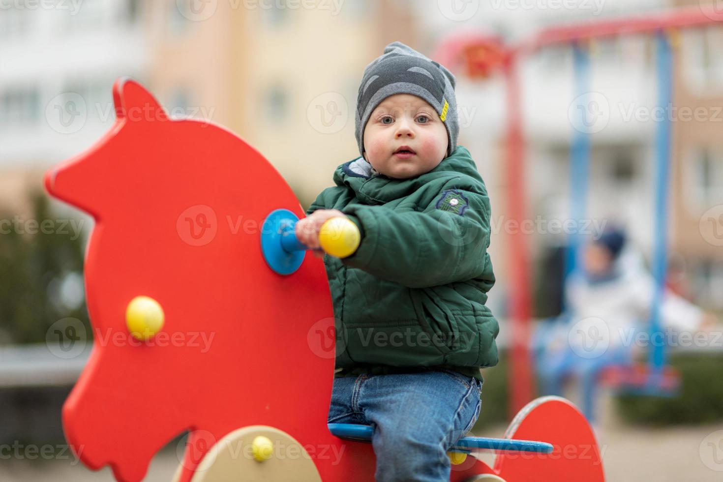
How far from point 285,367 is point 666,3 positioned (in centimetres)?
3752

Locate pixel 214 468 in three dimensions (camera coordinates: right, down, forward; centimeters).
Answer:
(-31, 48, 349)

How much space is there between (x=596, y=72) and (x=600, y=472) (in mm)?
35975

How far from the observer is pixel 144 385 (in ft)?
11.1

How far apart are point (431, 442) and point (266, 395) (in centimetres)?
40

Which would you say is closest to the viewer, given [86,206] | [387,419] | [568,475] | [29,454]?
[86,206]

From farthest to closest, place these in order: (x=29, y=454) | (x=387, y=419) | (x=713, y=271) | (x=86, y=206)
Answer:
(x=713, y=271) > (x=29, y=454) > (x=387, y=419) > (x=86, y=206)

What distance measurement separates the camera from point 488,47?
12.5 m

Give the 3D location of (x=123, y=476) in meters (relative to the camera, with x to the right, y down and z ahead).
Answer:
(-0.47, 0.46, 3.29)

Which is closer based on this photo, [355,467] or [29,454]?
[355,467]

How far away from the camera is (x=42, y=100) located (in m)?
49.7

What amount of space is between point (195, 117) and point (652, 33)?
7821 millimetres

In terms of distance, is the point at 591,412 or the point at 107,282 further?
the point at 591,412

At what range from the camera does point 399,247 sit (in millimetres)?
3592

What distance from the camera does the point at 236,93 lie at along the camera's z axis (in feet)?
140

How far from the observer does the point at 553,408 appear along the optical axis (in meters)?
5.09

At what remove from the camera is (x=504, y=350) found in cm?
1616

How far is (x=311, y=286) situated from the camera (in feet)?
13.5

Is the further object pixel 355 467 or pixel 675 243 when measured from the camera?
pixel 675 243

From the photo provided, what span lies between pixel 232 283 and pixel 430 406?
0.55 meters

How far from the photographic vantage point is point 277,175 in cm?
407

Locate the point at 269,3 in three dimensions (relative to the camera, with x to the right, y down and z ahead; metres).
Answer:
(-2.35, -6.05, 42.59)

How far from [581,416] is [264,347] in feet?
5.48
